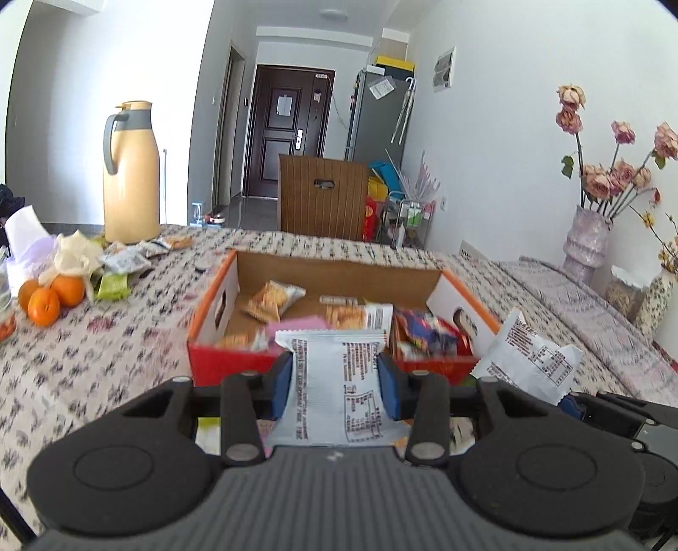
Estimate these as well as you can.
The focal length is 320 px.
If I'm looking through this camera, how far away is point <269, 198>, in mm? 4574 mm.
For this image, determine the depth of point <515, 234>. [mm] 1190 mm.
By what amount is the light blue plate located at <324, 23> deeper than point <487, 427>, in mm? No light blue plate visible.
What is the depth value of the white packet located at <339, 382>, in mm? 131 mm.
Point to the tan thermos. <129, 170>
